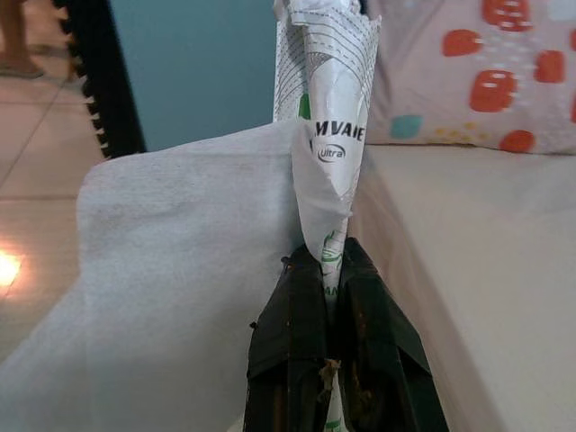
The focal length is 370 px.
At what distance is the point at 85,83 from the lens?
958 mm

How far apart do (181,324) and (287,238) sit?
3.8cm

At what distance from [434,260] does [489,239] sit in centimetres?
8.1

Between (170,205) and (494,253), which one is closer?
(170,205)

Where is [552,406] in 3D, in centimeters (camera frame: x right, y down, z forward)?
(21.0, 15.4, 29.1)

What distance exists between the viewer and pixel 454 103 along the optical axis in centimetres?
55.8

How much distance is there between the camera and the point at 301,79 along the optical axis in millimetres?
109

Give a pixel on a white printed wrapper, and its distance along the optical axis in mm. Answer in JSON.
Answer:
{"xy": [328, 118], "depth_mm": 78}

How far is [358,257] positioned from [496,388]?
0.31 meters

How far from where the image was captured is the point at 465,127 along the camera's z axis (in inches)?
22.72

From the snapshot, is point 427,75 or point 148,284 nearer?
point 148,284

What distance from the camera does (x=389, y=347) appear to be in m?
0.07

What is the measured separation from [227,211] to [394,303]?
0.05 m

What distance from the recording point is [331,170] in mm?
74

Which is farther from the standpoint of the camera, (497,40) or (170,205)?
(497,40)

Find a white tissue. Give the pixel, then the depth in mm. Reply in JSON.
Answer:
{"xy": [181, 271], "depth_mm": 98}

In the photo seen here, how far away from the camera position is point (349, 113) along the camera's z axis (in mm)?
77

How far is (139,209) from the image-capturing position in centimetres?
9.2

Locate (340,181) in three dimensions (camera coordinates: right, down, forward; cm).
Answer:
(1.1, -0.6, 7.3)
